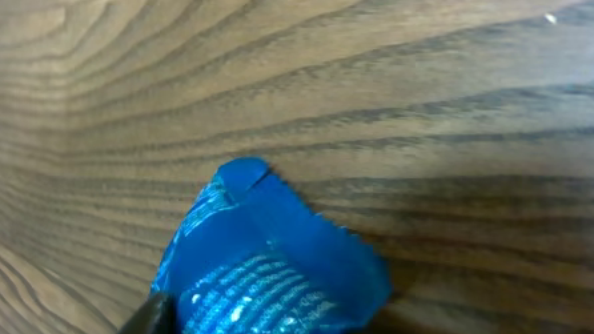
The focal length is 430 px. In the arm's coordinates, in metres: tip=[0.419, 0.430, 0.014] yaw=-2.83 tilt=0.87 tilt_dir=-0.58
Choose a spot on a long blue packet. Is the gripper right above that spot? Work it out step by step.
Long blue packet: at (276, 280)
Going straight down, the gripper lands at: (240, 315)
Offset right in the image ≈ 0.013 m
Offset up in the image ≈ 0.008 m
Image right, in the arm's axes = (cos(yaw), sin(yaw)) = (cos(-2.83), sin(-2.83)) = (-0.952, -0.307)
Image up, in the arm's axes = (-sin(yaw), cos(yaw)) = (0.307, -0.952)
Move = offset right × image right + offset up × image up = 0.013 × (-0.952, -0.307) + 0.008 × (0.307, -0.952) = (-0.010, -0.012) m
Target = tip + move = (0.419, 0.430) + (-0.010, -0.012) = (0.409, 0.418) m
Length of the move = √((-0.010)² + (-0.012)²) = 0.016 m
Lined up (within 0.02 m)? 0.016 < 0.02, so yes
